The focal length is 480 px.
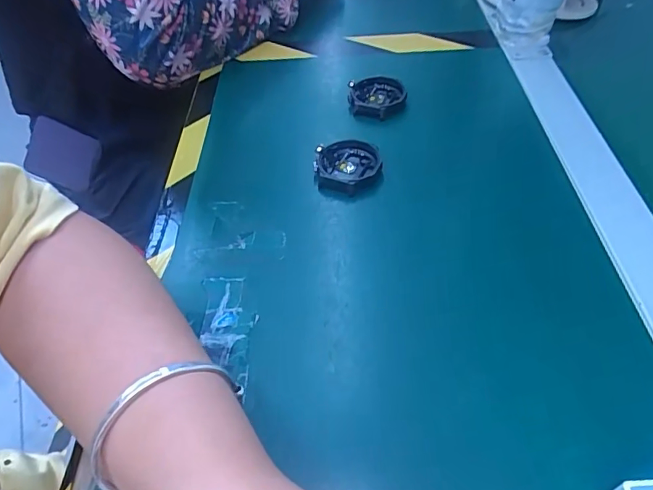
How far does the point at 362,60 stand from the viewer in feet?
1.553

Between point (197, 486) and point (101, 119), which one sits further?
point (101, 119)

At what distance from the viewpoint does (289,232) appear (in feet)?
1.072

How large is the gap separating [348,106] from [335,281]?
19.3cm

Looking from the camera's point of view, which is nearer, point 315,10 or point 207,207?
point 207,207

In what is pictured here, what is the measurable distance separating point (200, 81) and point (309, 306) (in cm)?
28.8

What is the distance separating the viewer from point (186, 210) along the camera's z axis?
35.0 cm

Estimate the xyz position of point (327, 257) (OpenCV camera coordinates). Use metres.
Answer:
(0.001, 0.008, 0.309)

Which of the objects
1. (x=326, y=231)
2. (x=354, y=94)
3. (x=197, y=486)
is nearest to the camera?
(x=197, y=486)

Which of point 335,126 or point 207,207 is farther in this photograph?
point 335,126

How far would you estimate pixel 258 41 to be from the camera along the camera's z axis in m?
0.499

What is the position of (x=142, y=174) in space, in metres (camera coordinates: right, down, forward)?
(-0.215, -0.083, 0.560)

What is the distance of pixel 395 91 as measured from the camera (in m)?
0.421

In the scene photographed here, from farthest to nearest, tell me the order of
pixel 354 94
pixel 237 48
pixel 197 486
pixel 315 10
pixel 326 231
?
pixel 315 10, pixel 237 48, pixel 354 94, pixel 326 231, pixel 197 486

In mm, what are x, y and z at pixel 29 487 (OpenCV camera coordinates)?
(-223, 182, 359)

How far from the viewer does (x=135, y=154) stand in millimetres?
585

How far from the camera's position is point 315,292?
0.955ft

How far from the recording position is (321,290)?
29.2 cm

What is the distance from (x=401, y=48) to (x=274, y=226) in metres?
0.266

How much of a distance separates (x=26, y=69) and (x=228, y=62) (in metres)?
0.255

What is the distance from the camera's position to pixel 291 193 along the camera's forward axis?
0.359 meters

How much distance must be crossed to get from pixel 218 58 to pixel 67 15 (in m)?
0.140

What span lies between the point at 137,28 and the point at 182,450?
377 millimetres
